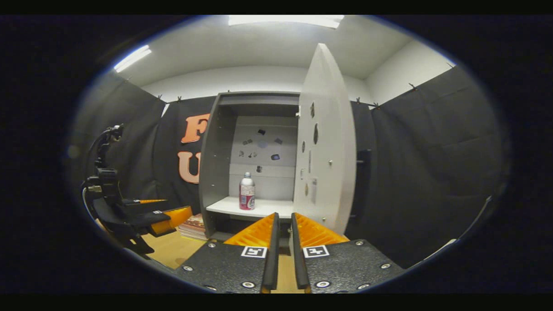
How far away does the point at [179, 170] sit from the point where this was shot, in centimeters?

101.2 centimeters

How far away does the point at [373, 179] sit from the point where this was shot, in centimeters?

90.6 centimeters

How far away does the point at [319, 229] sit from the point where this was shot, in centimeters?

9.9 centimeters

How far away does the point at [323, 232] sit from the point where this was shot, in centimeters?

9.2 centimeters

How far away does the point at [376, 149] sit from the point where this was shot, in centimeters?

96.9 centimeters

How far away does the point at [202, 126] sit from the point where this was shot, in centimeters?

104.8 centimeters

